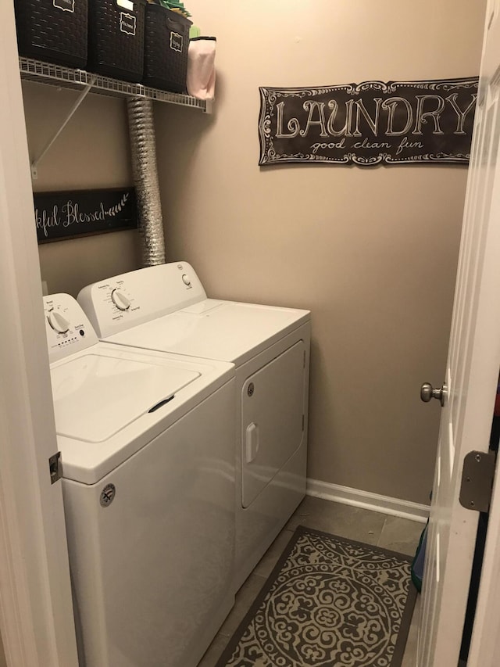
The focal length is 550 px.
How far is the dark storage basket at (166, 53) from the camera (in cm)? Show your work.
Edges: (168, 9), (163, 90)
Actual size ≈ 30.0 cm
Size in the image = √((168 - 163)² + (90 - 9)²) = 81 px
Distance = focal length × actual size / size in the image = 550 × 30.0 / 81 = 203.7 cm
